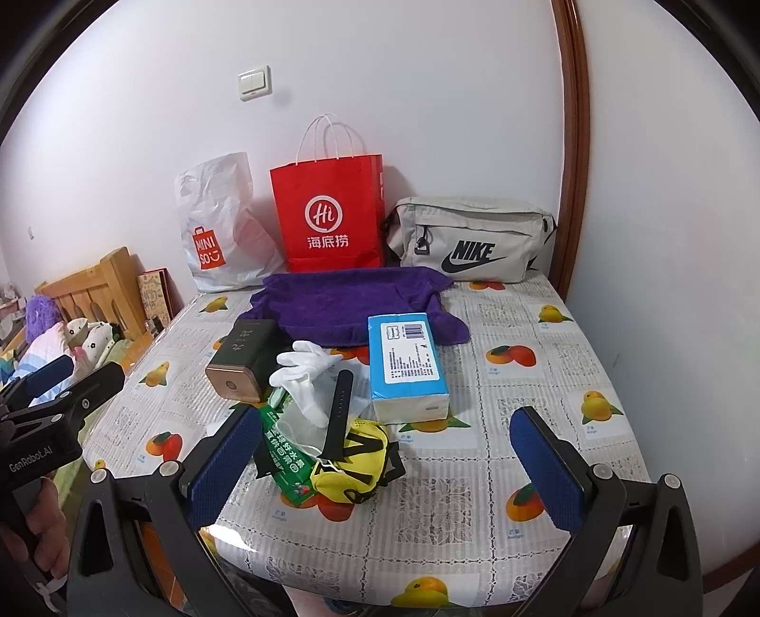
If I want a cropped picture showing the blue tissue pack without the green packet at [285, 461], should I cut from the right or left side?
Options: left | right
left
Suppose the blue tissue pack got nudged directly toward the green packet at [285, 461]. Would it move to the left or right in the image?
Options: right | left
left
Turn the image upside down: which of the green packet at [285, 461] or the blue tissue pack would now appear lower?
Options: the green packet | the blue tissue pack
the blue tissue pack
